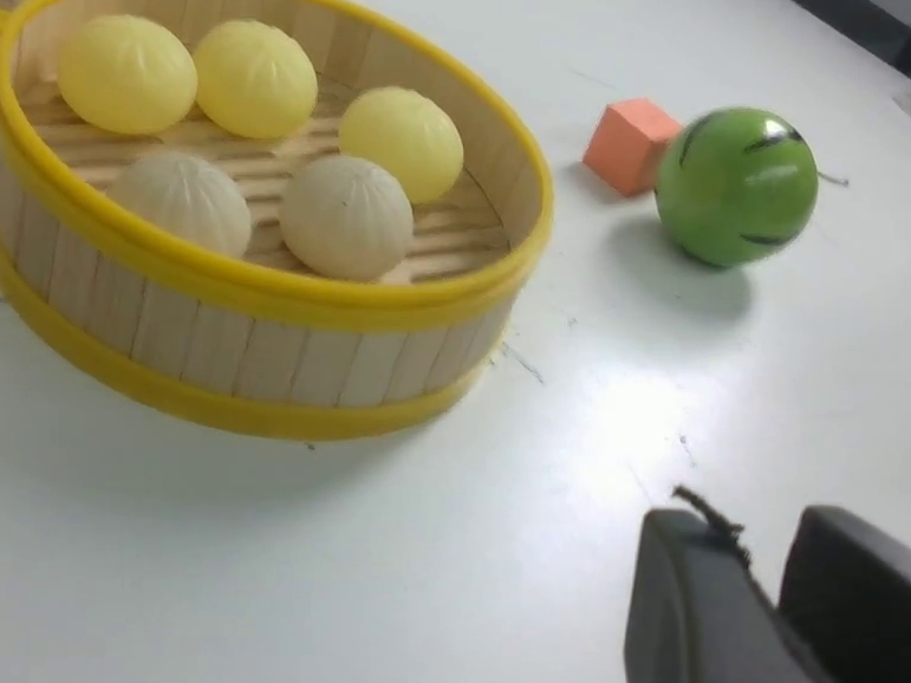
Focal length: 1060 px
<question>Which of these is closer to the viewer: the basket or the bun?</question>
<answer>The basket</answer>
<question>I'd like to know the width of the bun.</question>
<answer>About 0.051 metres</answer>
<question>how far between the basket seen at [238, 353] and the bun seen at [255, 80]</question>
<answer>About 0.145 metres</answer>
